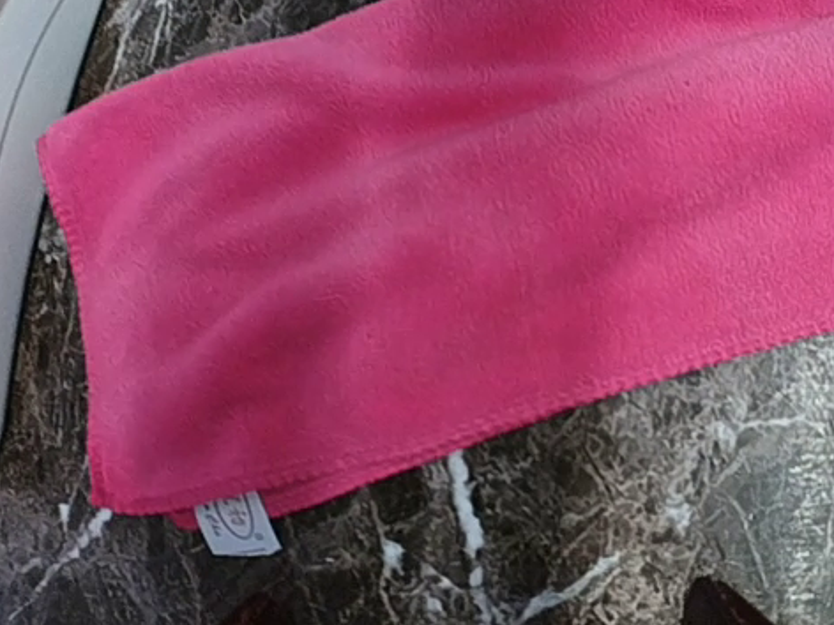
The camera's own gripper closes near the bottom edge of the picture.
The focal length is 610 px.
Q: if the hand moves 20 cm straight ahead, does it still fall short of the pink towel at (545, 184)
(Y/N)
A: N
Q: From fingertips to the small white tag at (234, 521), what's the distance? Use a full sentence.
A: The gap between the jaw tips and the small white tag at (234, 521) is about 10.8 cm.
Q: which direction should the robot hand go, and how much, to face the pink towel at (545, 184) straight on
Use a full sentence.
A: In the wrist camera view, aligning the jaws with the pink towel at (545, 184) takes a move of 1.4 cm right and 5.3 cm up.
